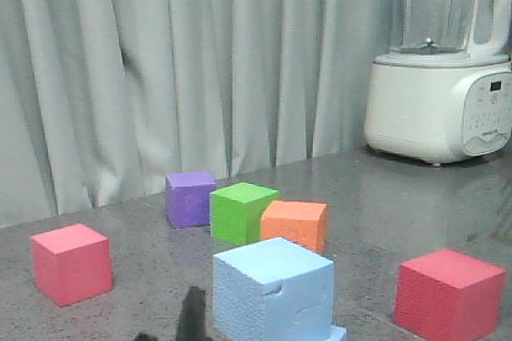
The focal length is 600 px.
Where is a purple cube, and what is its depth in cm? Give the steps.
Position in the image: (188, 189)
Opposite edges: (191, 173), (191, 225)
Size in pixels = 225 - 173 = 52 px
Physical size: about 7.2 cm
Depth = focal length * physical size / size in pixels = 600 * 7.2 / 52 = 83.1 cm
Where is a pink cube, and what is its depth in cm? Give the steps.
Position in the image: (73, 272)
Opposite edges: (34, 274), (108, 254)
Size in pixels = sqrt((108 - 34)^2 + (274 - 254)^2) = 77 px
Physical size: about 8.5 cm
Depth = focal length * physical size / size in pixels = 600 * 8.5 / 77 = 66.2 cm
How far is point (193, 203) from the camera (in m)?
0.806
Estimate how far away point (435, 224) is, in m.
0.794
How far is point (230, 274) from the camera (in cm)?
41.6
